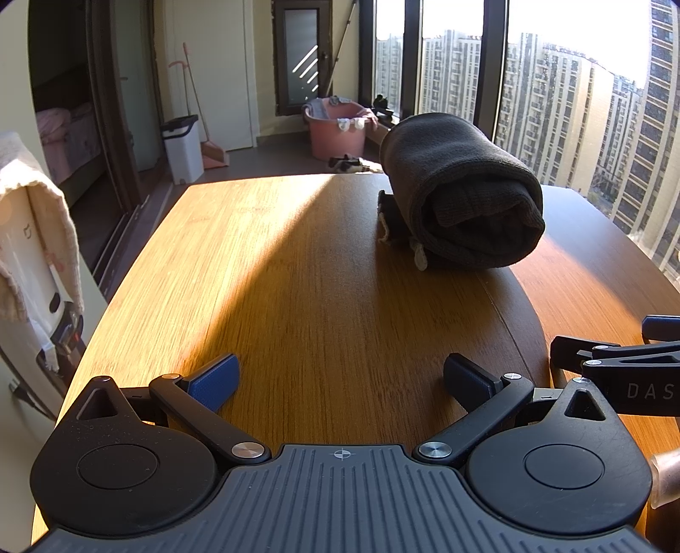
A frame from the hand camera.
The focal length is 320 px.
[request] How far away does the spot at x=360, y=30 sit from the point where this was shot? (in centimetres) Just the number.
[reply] 186
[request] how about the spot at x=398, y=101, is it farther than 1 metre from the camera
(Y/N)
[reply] Y
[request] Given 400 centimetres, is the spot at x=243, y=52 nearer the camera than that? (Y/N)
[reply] Y
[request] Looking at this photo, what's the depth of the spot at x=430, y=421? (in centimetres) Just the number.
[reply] 13
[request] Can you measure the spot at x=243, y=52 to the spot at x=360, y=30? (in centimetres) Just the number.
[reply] 89
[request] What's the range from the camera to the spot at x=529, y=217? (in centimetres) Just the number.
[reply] 16
